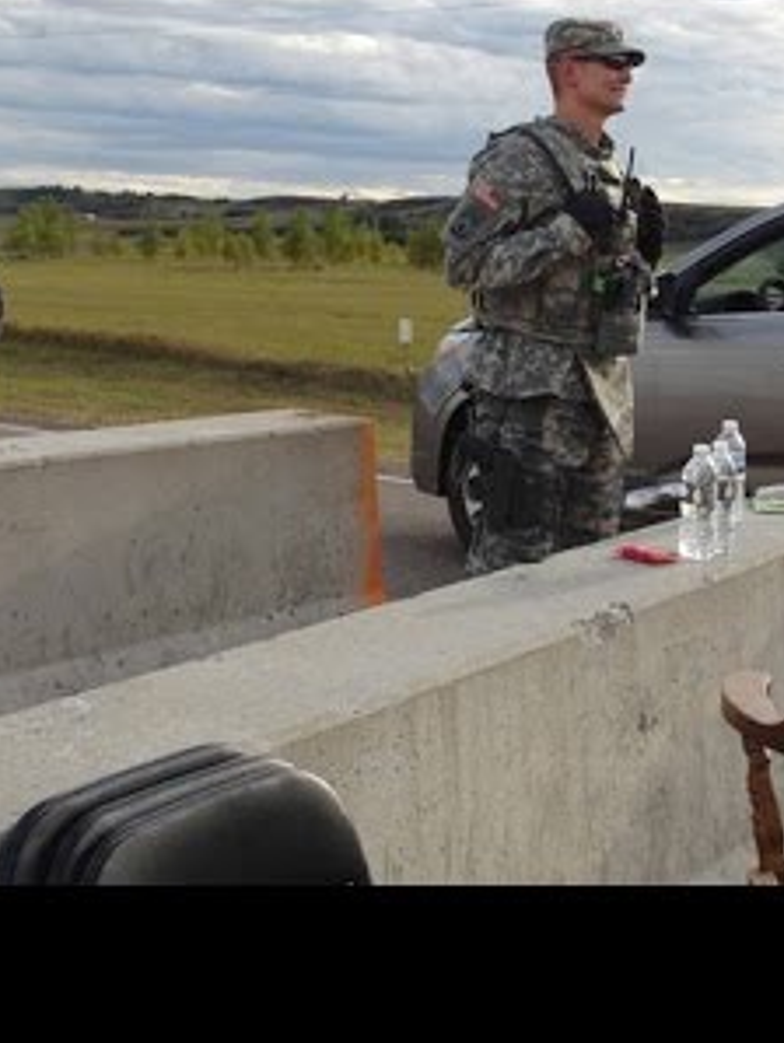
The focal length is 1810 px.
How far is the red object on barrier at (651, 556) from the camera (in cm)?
434.2
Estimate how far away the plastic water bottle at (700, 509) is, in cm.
452.0
